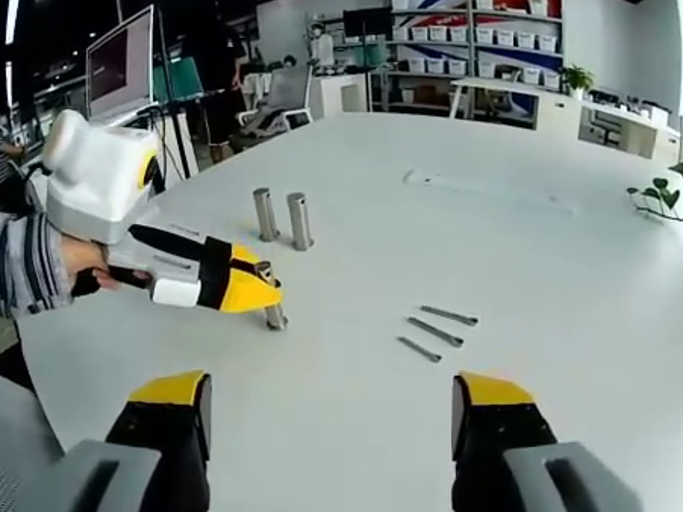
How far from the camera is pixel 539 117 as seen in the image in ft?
7.224

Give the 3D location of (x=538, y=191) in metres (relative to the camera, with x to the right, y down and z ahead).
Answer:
(0.341, -0.104, 0.469)

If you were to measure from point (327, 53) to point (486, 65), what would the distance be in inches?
103.05

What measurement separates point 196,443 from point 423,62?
578.5 centimetres

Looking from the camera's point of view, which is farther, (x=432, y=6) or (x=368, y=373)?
(x=432, y=6)

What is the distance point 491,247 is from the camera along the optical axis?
0.349 meters

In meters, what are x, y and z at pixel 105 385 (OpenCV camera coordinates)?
(-0.203, 0.119, 0.208)

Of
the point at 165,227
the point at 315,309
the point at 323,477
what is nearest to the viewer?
the point at 323,477

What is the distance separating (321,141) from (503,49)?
16.003 ft

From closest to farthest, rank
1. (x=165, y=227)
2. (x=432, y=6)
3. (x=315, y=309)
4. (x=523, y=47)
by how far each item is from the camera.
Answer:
(x=165, y=227)
(x=315, y=309)
(x=523, y=47)
(x=432, y=6)

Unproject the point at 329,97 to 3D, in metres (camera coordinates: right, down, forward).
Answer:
(-0.117, -1.852, 3.445)

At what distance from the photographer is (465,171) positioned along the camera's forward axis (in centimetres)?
55.0

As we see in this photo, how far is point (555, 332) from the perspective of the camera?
235 mm

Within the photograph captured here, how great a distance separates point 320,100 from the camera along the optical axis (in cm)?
336.3

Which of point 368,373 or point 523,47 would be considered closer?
point 368,373

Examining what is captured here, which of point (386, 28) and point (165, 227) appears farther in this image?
point (386, 28)

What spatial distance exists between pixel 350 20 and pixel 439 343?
4.328 metres

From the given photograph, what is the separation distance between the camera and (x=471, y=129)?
2.774 feet

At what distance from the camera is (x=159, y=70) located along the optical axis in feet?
4.680

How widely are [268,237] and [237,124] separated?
2.320 metres

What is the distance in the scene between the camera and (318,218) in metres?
0.432

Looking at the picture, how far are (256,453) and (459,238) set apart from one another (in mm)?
314

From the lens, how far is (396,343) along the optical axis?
0.822ft
